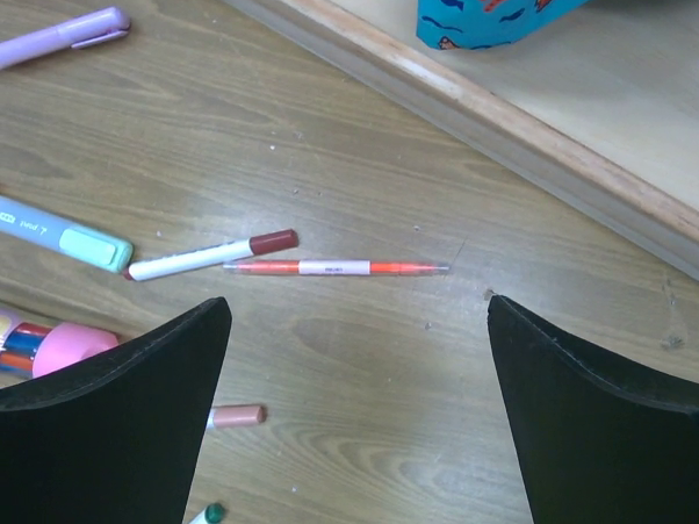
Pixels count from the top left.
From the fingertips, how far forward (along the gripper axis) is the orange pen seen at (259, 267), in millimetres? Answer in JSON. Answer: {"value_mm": 113}
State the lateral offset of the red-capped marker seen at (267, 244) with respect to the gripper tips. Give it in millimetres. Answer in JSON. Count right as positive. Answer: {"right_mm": -67}
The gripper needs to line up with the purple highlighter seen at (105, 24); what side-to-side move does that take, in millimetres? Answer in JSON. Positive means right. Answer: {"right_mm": -192}
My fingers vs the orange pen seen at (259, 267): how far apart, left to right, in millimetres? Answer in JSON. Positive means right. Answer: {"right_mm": -73}
